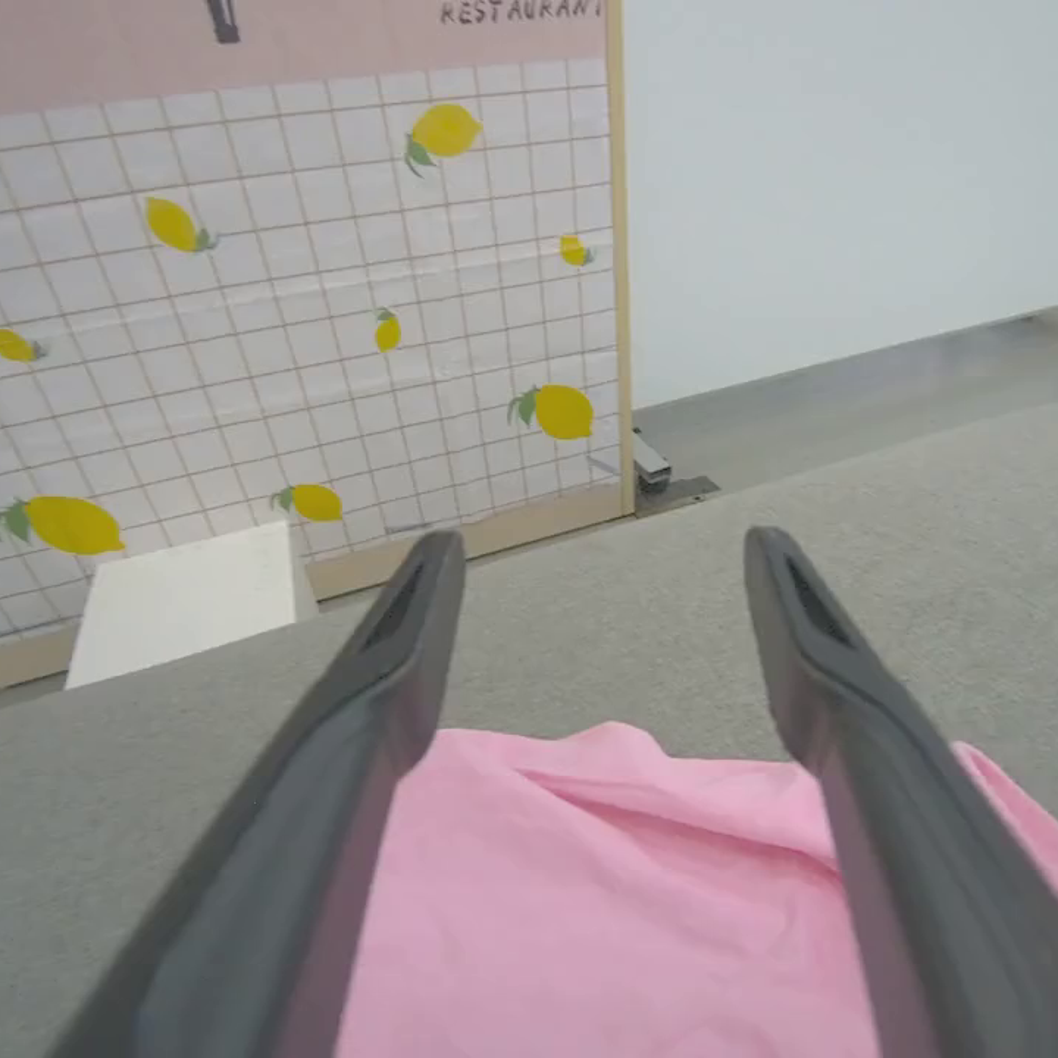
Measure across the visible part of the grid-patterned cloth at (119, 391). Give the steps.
Actual span ≈ 46.5 cm
Endpoints: (77, 107), (143, 550)
Span in the image = √((143 - 77)² + (550 - 107)²) = 448 px
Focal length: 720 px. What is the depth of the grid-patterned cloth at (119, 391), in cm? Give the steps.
Depth = focal length · actual span / span in the image = 720 · 46.5 / 448 = 74.7 cm
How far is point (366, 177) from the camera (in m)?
0.730
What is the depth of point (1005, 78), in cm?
117.2
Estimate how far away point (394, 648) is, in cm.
8.2
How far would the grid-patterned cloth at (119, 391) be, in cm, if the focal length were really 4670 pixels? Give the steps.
Depth = focal length · actual span / span in the image = 4670 · 46.5 / 448 = 484.7 cm
